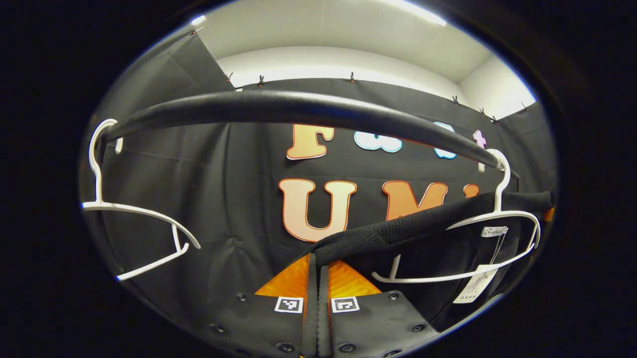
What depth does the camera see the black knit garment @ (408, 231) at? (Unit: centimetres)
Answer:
around 12.4 centimetres
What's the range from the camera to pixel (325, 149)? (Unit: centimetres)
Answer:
around 72.3 centimetres
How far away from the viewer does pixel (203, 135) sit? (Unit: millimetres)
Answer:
around 532 millimetres
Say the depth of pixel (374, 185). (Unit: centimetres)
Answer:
around 67.1 centimetres
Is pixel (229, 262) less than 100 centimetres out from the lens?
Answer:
yes
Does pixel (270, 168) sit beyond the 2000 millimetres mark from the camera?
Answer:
no
